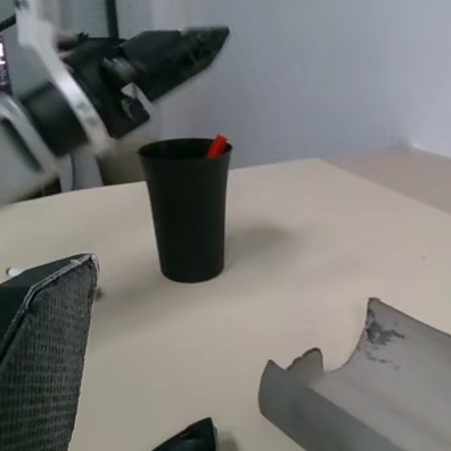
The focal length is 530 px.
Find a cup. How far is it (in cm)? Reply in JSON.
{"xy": [179, 222], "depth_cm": 44.1}
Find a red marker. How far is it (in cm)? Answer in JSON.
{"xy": [218, 146], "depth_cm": 45.6}
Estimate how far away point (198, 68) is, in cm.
35.5
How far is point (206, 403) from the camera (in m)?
0.317
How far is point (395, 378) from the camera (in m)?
0.335
